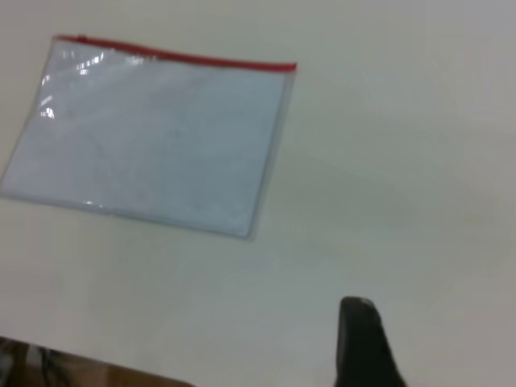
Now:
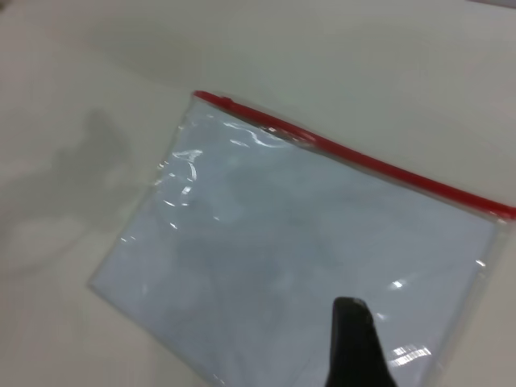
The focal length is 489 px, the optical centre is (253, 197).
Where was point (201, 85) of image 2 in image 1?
[56, 32]
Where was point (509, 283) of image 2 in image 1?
[297, 106]
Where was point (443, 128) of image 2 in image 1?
[240, 31]
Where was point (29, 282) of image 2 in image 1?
out of view
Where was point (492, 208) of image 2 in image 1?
[279, 68]
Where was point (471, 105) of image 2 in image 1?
[253, 16]
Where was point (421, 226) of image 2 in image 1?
[241, 88]
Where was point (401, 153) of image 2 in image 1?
[219, 50]
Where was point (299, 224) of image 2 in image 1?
[162, 106]
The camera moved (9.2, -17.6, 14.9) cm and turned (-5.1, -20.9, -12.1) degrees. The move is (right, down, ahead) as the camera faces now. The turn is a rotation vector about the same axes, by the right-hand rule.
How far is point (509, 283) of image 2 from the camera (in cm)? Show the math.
In image 1: (297, 106)
Lens distortion: small
Corrected for the turn = (297, 106) rotated by (5.1, 20.9, 12.1) degrees = (521, 80)
Shift in y = 80 - 283 = -203 px
Pixels from centre = 80 - 197 = -117 px
Depth = (focal length * move down - pixels from centre * move ahead) / shift = (489 * (-17.6) - (-117) * 14.9) / (-203) = (-8606.4 - (-1743.3)) / (-203) = -6863.1 / (-203) = 33.8 cm
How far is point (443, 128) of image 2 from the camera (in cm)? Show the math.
In image 1: (240, 31)
Lens distortion: small
Corrected for the turn = (240, 31) rotated by (5.1, 20.9, 12.1) degrees = (472, -13)
Shift in y = -13 - 128 = -141 px
Pixels from centre = -13 - 197 = -210 px
Depth = (focal length * move down - pixels from centre * move ahead) / shift = (489 * (-17.6) - (-210) * 14.9) / (-141) = (-8606.4 - (-3129)) / (-141) = -5477.4 / (-141) = 38.8 cm
